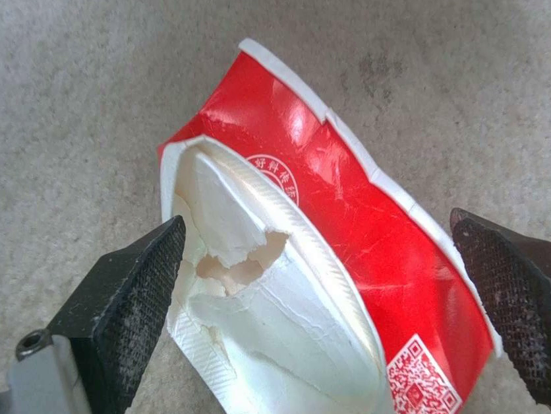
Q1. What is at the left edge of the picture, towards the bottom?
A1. It is one of the gripper's fingers, with a black textured pad.

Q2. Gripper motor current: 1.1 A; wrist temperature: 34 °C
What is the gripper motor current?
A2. The gripper motor current is 1.1 A.

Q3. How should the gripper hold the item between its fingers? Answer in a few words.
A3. Gently, as it's thin and torn.

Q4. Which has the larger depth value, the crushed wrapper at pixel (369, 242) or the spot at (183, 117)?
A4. the spot at (183, 117)

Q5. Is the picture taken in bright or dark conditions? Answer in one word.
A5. Bright

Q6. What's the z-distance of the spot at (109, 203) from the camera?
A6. 0.182 m

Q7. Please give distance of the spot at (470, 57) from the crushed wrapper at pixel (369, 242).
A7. 0.121 m

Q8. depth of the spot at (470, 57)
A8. 0.196 m

